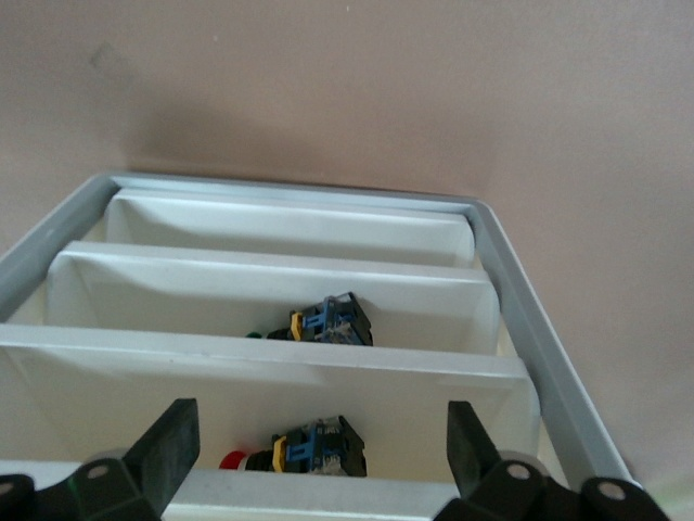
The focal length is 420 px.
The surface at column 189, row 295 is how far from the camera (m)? 0.263
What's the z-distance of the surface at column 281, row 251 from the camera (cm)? 31.5
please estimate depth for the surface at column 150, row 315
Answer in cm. 27.2
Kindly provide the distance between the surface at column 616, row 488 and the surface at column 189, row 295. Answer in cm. 23.6
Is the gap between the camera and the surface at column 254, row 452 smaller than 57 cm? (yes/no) Yes
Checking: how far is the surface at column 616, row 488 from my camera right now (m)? 0.094
